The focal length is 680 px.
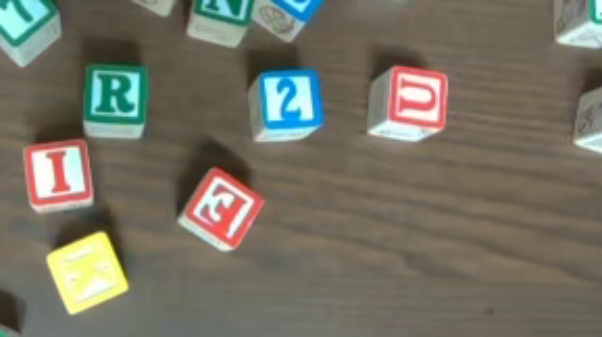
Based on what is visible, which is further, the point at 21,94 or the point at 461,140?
the point at 461,140

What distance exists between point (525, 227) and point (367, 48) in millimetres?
131

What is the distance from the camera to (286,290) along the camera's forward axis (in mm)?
357

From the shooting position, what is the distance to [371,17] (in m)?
0.397

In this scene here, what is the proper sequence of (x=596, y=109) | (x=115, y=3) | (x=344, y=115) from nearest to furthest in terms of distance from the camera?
1. (x=115, y=3)
2. (x=344, y=115)
3. (x=596, y=109)

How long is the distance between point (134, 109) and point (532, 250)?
0.231 meters

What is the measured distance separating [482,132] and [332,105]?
87 mm

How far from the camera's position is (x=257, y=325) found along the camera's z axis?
1.146 feet

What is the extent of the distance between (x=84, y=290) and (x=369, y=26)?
0.215 m

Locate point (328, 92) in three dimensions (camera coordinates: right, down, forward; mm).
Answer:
(13, -42, 382)

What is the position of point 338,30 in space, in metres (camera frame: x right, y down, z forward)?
(0.019, -0.077, 0.390)

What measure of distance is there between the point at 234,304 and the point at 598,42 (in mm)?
257

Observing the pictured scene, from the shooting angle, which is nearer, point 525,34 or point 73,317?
point 73,317

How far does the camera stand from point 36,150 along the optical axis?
0.303 m

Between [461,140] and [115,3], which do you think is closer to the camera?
[115,3]

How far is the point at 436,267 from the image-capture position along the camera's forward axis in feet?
1.255

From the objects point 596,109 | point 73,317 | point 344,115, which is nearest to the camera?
point 73,317

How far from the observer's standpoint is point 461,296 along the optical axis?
384mm

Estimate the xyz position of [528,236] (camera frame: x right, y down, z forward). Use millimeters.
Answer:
(121, 37, 401)

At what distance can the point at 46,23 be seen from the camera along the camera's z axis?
1.039 feet

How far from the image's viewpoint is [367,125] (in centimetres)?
38.4

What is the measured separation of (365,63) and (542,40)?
10.8cm

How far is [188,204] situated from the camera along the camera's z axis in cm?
32.0
